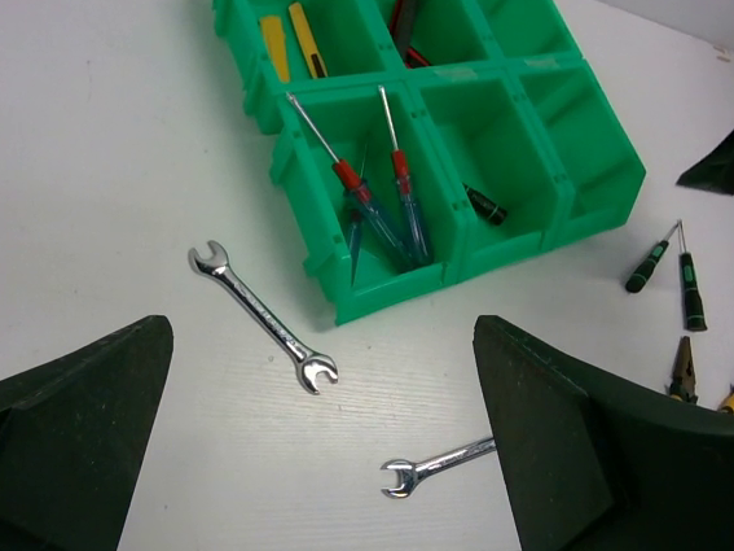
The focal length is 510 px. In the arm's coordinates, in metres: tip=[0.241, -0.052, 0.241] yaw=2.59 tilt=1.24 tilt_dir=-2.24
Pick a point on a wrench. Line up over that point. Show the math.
Wrench: pixel (310, 363)
Where the gripper would land: (223, 400)
Error right in the image ≈ 0.068 m
Error up in the image ≈ 0.031 m
Image right, in the arm's axes = (cos(yaw), sin(yaw)) = (cos(2.59), sin(2.59)) = (-0.852, 0.524)
Image up, in the arm's axes = (-sin(yaw), cos(yaw)) = (-0.524, -0.852)
Move = error right * image right + error up * image up = 0.068 * (-0.852, 0.524) + 0.031 * (-0.524, -0.852) = (-0.074, 0.009) m
Goal = tip + move = (0.241, -0.052) + (-0.074, 0.009) = (0.167, -0.043) m
Length of the move = sqrt((-0.074)^2 + 0.009^2) = 0.075 m
Lined up already (within 0.02 m)? 0.075 >= 0.02, so no
